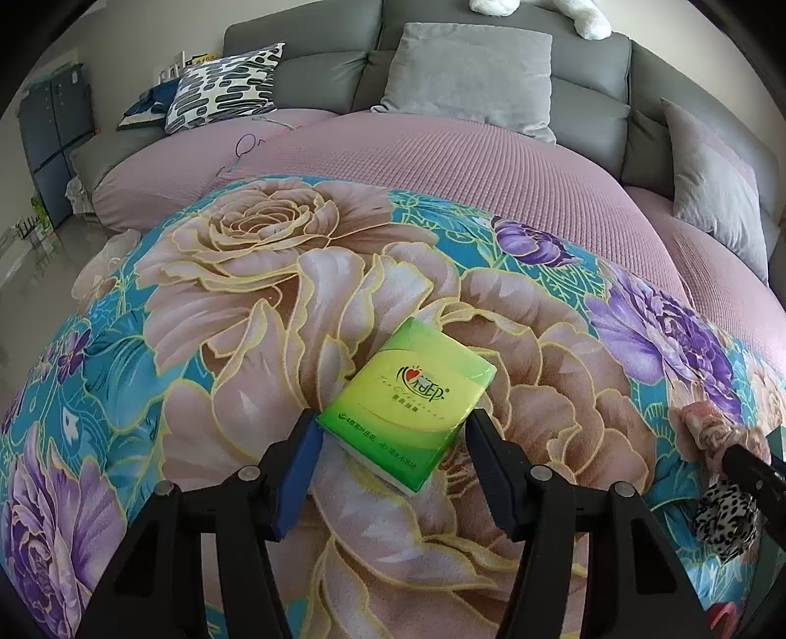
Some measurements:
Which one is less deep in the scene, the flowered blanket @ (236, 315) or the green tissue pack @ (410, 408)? The green tissue pack.
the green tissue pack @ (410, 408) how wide Somewhere near 45 mm.
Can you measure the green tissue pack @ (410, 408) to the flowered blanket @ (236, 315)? 112 mm or so.
